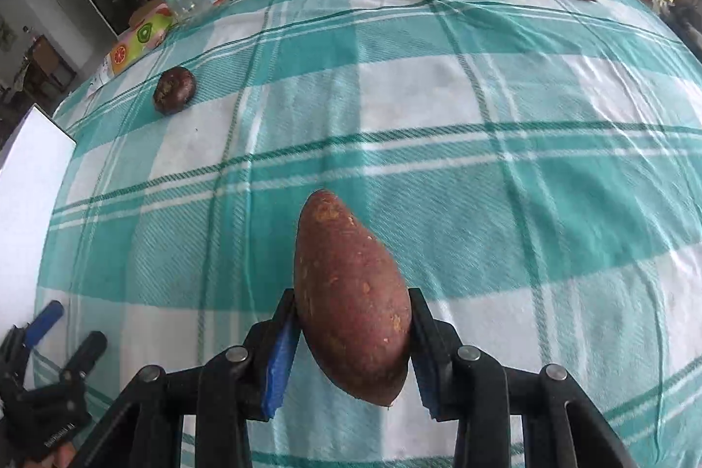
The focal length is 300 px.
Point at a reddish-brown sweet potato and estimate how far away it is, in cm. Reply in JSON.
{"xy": [350, 288], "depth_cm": 8.9}
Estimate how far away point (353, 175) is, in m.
0.165
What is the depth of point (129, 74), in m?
0.323
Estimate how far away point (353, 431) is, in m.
0.111
